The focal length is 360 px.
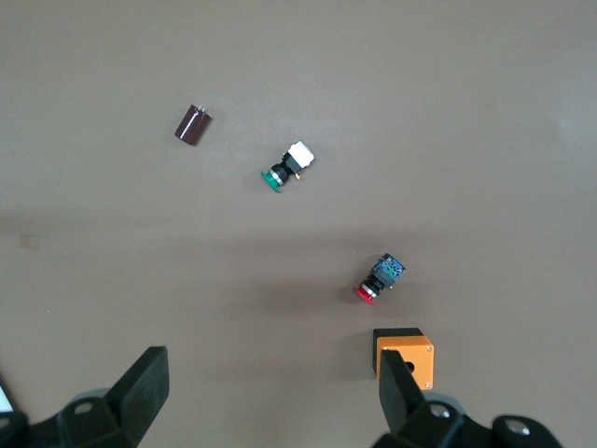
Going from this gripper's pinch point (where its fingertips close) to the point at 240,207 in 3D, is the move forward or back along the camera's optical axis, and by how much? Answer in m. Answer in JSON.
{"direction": "forward", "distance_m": 0.393}

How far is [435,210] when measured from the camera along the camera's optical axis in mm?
559

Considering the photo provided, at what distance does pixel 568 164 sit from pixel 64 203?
2.559 ft

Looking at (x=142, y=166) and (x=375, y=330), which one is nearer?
(x=142, y=166)

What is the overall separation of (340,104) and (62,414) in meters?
0.509

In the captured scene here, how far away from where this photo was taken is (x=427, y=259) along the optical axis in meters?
0.569

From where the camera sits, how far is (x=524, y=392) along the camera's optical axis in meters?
0.601

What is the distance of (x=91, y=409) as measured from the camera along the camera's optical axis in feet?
0.350

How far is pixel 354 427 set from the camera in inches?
23.98

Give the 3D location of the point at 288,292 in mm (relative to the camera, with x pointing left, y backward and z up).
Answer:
(19, -576, -107)

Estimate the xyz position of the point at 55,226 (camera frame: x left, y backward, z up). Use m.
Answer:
(0.384, -0.560, -0.001)

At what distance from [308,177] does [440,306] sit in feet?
0.974

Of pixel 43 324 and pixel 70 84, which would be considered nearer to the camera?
pixel 70 84

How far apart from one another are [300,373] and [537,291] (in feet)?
1.336

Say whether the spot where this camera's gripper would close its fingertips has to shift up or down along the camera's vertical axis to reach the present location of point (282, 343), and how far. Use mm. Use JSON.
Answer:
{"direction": "down", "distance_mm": 133}

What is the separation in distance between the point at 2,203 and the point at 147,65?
0.313m

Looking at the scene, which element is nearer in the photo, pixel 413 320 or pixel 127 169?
pixel 127 169

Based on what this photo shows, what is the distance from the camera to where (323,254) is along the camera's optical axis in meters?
0.568

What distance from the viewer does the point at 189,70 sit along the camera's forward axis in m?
0.528

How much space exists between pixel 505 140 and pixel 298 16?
35.9 centimetres

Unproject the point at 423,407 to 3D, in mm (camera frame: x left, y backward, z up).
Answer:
(-37, -108, -55)

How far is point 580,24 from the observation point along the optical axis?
1.712 feet

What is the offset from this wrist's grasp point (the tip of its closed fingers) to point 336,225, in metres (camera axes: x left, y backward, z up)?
(-0.066, -0.397, 0.060)

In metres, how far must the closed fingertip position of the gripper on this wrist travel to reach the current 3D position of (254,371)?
0.471

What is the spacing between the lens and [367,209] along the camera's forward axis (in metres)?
0.558
